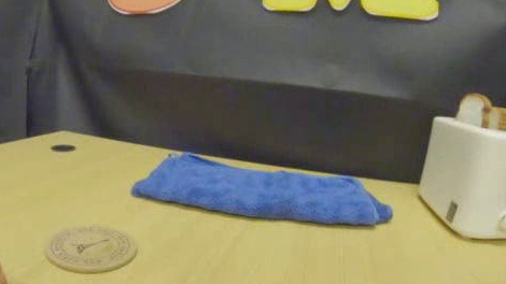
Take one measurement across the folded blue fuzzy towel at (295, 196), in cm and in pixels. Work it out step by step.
True size ≈ 34.9 cm
Endpoints: (149, 175), (390, 211)
Apparent size = sqrt((390 - 149)^2 + (211 - 175)^2) = 244 px
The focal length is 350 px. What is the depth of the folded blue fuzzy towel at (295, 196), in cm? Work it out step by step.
Distance = focal length * true size / apparent size = 350 * 34.9 / 244 = 50.1 cm
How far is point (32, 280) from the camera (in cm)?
22.8
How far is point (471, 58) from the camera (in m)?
0.584
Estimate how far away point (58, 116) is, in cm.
106.7
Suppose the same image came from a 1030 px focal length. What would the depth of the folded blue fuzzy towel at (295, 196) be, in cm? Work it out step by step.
Distance = focal length * true size / apparent size = 1030 * 34.9 / 244 = 147.3 cm
